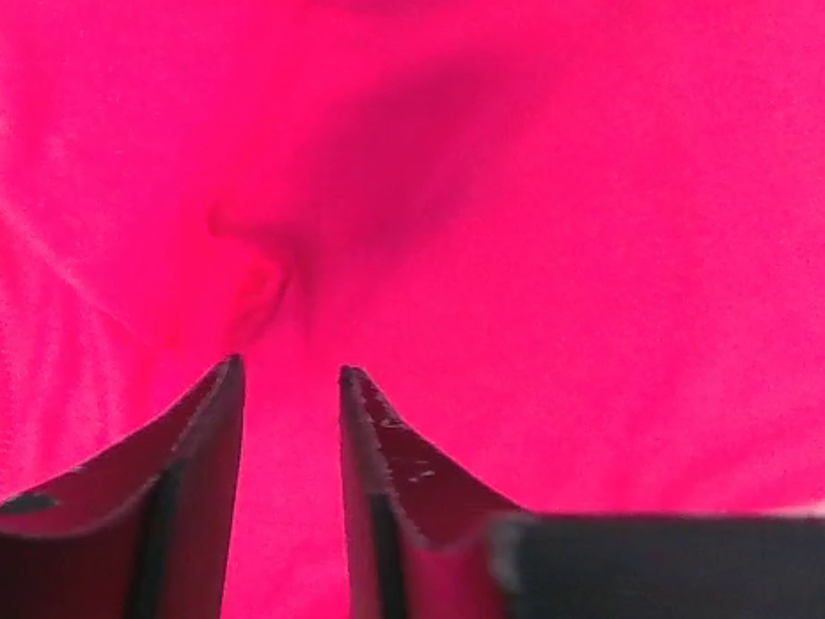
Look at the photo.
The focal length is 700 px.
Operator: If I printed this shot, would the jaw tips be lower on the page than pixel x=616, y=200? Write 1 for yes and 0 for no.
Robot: 1.
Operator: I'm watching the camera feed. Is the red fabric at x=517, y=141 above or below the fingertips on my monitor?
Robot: In the 2D image, the red fabric at x=517, y=141 is above the fingertips.
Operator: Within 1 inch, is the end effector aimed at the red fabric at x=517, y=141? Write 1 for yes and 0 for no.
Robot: 0
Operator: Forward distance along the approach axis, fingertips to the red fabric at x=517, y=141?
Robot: 7.7 centimeters along the approach axis.
